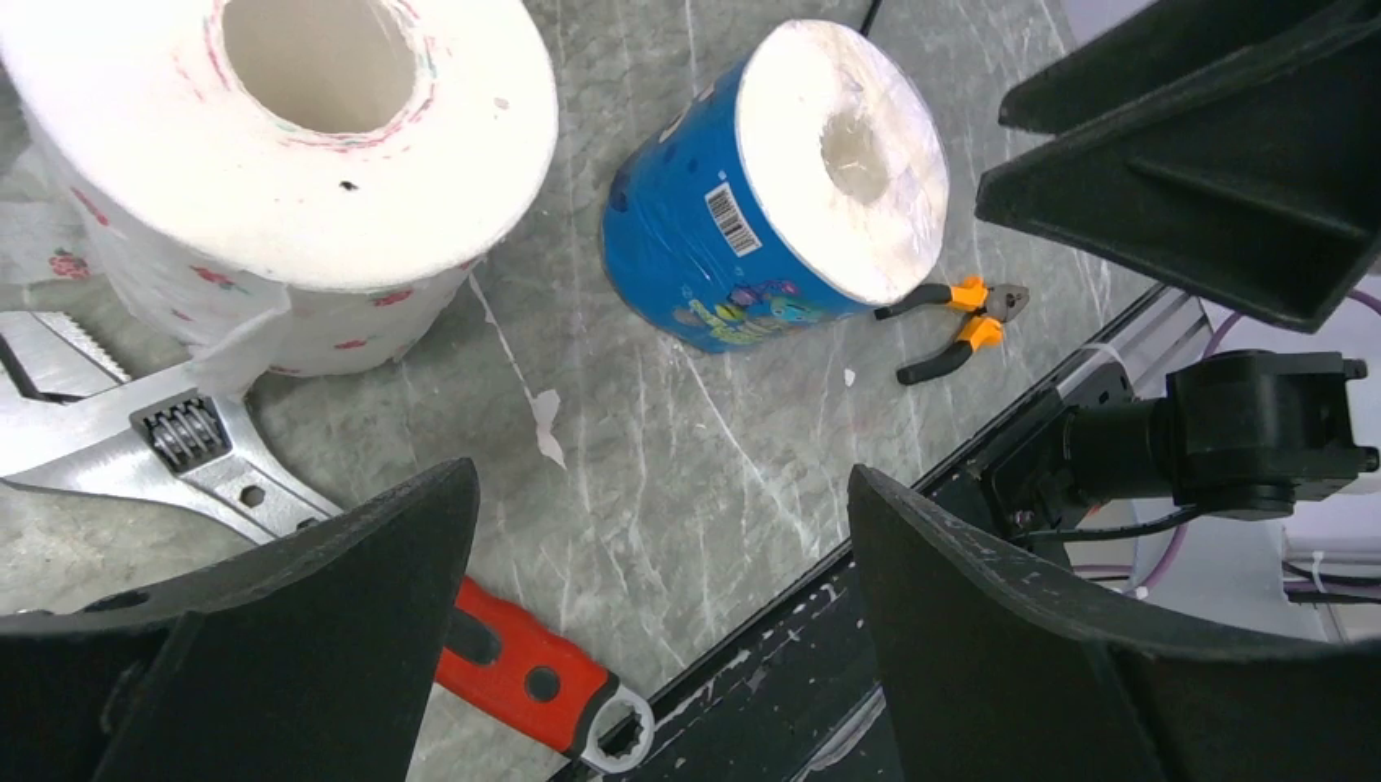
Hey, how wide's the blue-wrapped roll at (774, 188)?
About 10.0cm.
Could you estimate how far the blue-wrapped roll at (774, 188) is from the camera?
About 23.8cm.
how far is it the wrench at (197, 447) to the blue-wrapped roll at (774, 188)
About 20.2cm.
